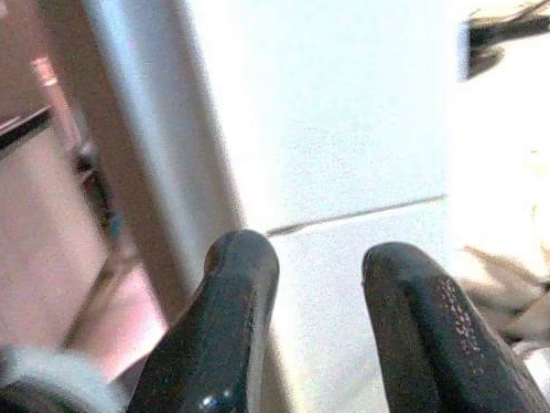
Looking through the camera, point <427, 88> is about 27 cm away.
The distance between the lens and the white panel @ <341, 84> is 26 cm.
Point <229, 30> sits 24 cm from the camera.
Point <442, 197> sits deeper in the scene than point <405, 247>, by 21 cm.
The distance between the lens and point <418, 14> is 25 cm.
